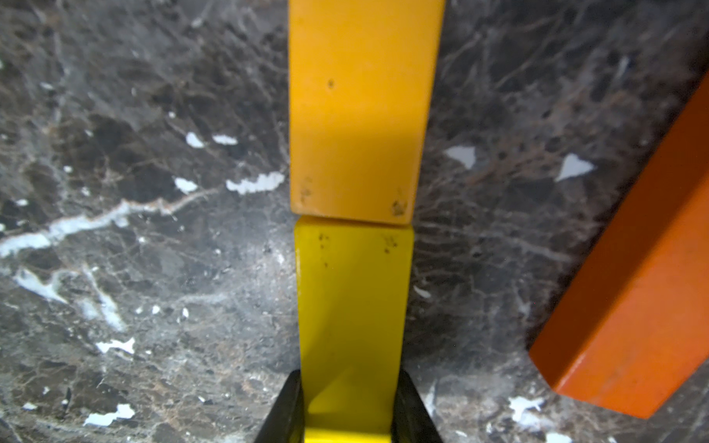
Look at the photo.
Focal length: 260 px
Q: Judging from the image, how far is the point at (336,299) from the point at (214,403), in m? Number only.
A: 0.085
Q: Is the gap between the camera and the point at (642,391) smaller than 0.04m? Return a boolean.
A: False
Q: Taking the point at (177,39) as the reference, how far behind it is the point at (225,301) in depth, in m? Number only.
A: 0.024
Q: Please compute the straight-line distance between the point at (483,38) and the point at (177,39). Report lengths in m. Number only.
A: 0.075
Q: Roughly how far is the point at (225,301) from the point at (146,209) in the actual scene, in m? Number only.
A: 0.038
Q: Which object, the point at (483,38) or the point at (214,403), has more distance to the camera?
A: point at (214,403)
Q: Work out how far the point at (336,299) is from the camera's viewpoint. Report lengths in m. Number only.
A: 0.070
